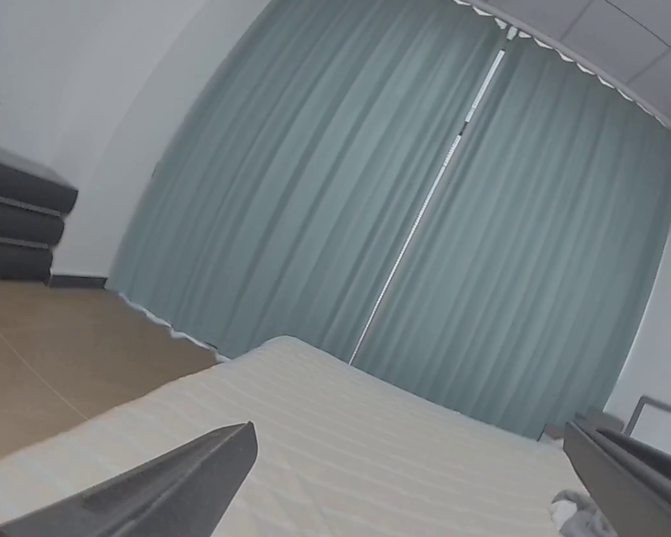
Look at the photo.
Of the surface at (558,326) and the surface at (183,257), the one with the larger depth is the surface at (183,257).
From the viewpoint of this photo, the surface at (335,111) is 6.5 feet away.
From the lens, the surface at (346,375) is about 4.6 feet away.
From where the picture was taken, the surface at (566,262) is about 5.7 feet away.
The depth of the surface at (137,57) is 5.3 feet.
